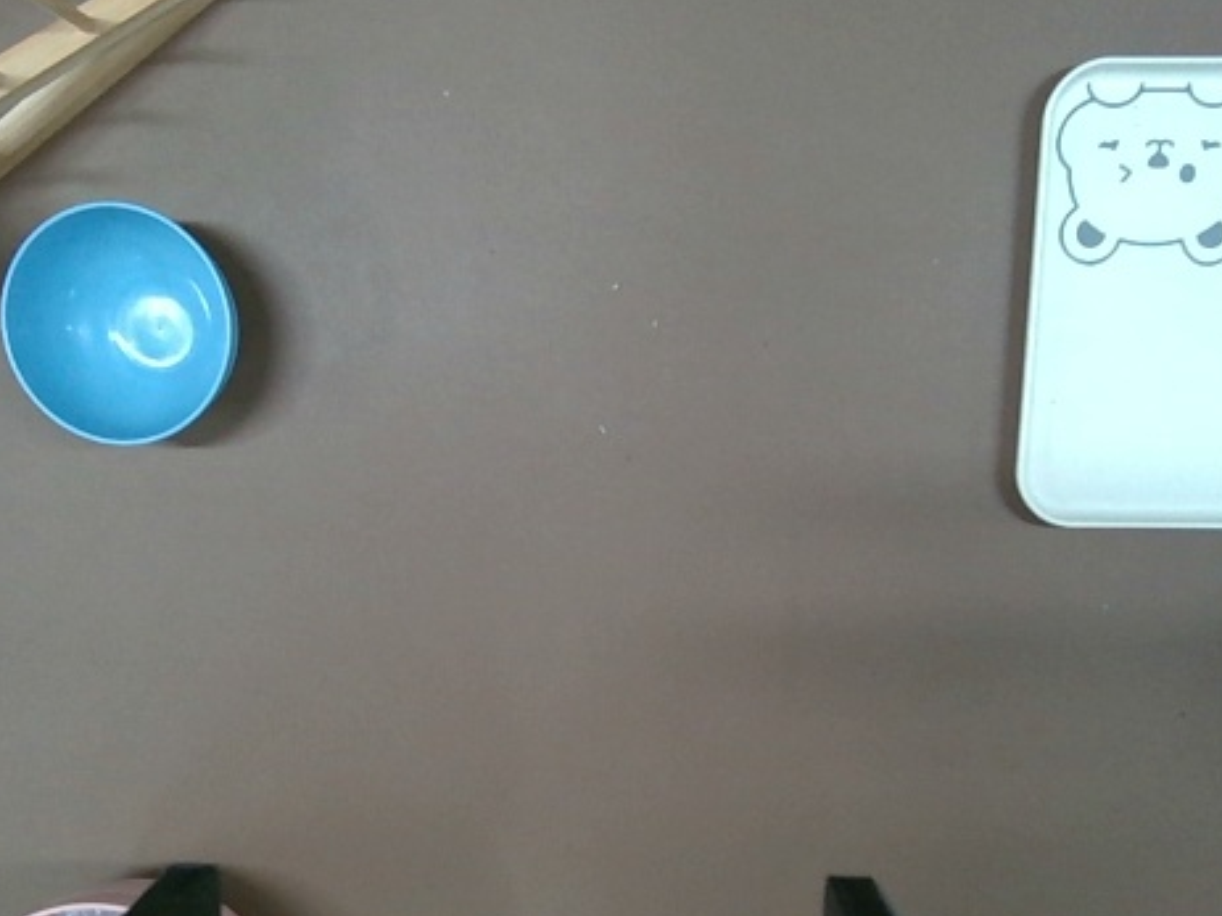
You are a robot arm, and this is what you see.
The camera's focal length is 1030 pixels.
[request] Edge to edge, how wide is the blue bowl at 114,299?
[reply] 5.2 in
